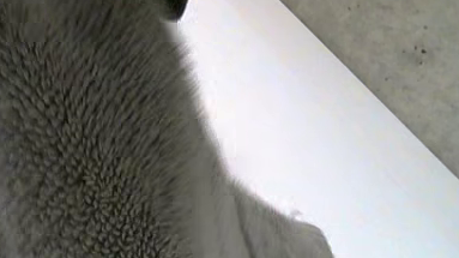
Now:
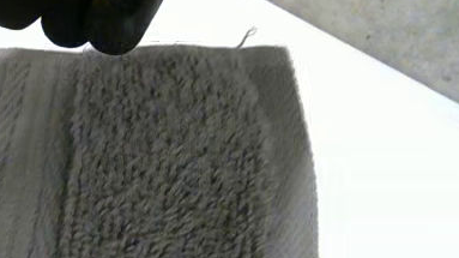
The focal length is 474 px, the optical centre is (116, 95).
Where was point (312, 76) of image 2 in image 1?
[436, 231]
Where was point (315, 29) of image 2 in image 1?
[451, 176]
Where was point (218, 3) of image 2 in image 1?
[361, 121]
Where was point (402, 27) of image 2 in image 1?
out of view
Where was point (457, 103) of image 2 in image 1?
out of view
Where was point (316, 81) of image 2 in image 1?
[440, 238]
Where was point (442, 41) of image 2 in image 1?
out of view
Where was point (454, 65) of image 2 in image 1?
out of view
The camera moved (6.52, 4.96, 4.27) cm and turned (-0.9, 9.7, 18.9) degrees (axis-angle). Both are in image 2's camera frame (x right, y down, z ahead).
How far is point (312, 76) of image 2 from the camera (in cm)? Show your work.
Same point in image 1: (436, 231)
Lens distortion: too large to triangulate
Depth by eye: about 47.1 cm
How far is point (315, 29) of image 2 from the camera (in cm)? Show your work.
Same point in image 1: (451, 176)
Lens distortion: small
Without the rotation = (451, 176) rotated by (0.9, -9.7, -18.9) degrees = (349, 72)
Parallax in y = 72 - 29 = 43 px
Pixels from centre = 72 - 95 = -23 px
Depth = (focal length * move down - pixels from centre * move ahead) / parallax = (474 * 4.96 - (-23) * 4.27) / 43 = (2351.04 - (-98.21)) / 43 = 2449.25 / 43 = 57.0 cm
